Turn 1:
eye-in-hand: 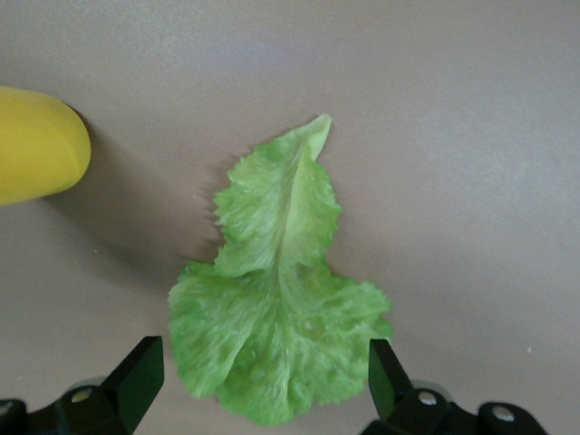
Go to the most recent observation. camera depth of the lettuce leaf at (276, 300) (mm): 182
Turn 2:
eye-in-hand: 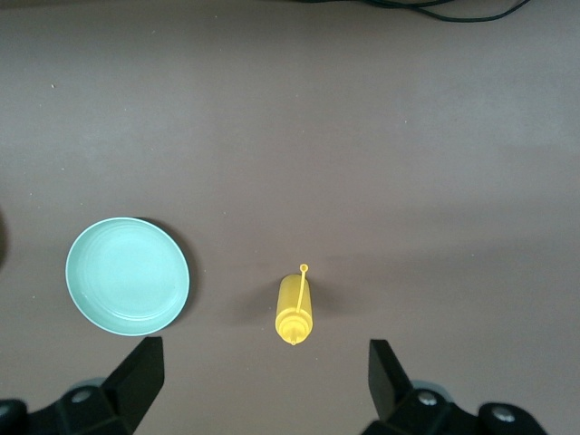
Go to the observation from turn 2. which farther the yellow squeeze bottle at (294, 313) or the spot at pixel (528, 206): spot at pixel (528, 206)
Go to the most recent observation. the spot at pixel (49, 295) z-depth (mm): 590
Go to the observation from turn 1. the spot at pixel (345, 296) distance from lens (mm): 163
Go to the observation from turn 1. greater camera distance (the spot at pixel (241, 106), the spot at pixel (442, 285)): spot at pixel (442, 285)
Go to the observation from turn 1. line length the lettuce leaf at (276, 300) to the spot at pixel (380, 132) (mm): 100
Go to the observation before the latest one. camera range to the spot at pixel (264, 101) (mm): 170
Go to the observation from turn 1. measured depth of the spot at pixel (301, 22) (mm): 162
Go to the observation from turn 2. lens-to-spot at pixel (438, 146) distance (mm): 544
